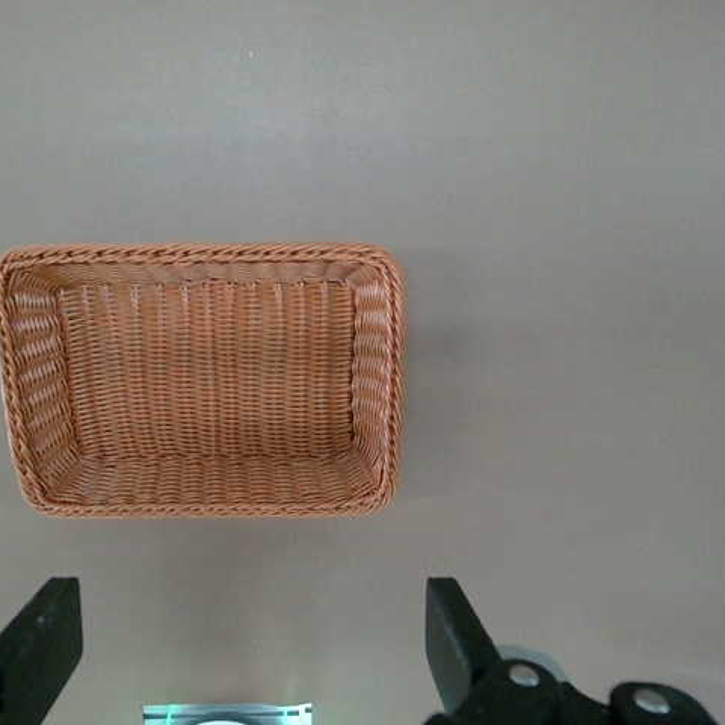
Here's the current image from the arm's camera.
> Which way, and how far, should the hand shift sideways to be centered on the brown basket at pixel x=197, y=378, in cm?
8.1 centimeters to the left
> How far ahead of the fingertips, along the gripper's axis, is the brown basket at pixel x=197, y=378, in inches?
15.7 inches
